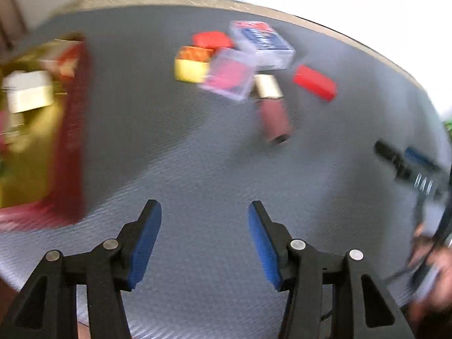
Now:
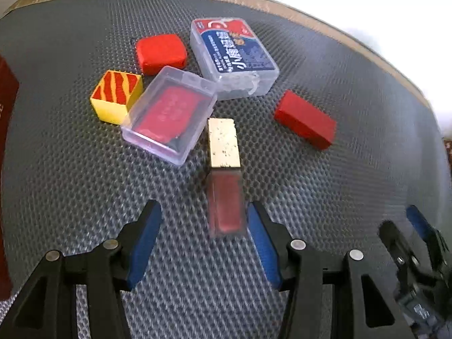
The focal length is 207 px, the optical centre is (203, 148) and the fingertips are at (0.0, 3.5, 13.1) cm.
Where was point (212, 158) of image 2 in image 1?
[262, 93]
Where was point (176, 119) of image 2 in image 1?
[233, 77]
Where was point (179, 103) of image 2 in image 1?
[233, 69]
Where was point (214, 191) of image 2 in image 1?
[266, 110]
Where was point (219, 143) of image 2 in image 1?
[263, 88]
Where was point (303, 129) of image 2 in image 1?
[314, 87]
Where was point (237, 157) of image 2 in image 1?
[278, 92]
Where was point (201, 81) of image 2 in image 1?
[245, 56]
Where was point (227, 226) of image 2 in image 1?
[278, 127]
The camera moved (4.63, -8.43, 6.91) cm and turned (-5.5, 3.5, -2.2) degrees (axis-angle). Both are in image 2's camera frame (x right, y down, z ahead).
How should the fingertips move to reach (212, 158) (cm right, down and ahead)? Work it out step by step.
In image 1: (262, 93)
Lens distortion: small
Without the rotation = (262, 93) rotated by (5.5, -3.5, 2.2) degrees = (253, 74)
Disparity in y = 74 − 158 = -84 px
Pixels from centre = 74 − 148 = -74 px
Depth = (focal length × move down − pixels from centre × move ahead) / disparity = (207 × (-8.43) − (-74) × 6.91) / (-84) = (-1745.01 − (-511.34)) / (-84) = -1233.67 / (-84) = 14.7 cm
Right of the camera = (x − centre x) × depth / focal length = (212 − 203) × 14.7 / 207 = 0.6 cm
Down from the camera = (y − centre y) × depth / focal length = (158 − 148) × 14.7 / 207 = 0.7 cm
From the fingertips = (right, down, depth) − fingertips = (0.6, 0.7, 14.7) − (0.0, 3.5, 13.1) = (0.6, -2.8, 1.6) cm
Between the fingers? no
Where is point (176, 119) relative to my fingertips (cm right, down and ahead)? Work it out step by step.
In image 1: (233, 77)
Lens distortion: too large to triangulate
Depth by eye ≈ 15.1 cm
Right of the camera = (x − centre x) × depth / focal length = (176 − 203) × 15.1 / 207 = -2.0 cm
Down from the camera = (y − centre y) × depth / focal length = (119 − 148) × 15.1 / 207 = -2.1 cm
From the fingertips = (right, down, depth) − fingertips = (-2.0, -2.1, 15.1) − (0.0, 3.5, 13.1) = (-2.0, -5.6, 2.0) cm
Between the fingers? no
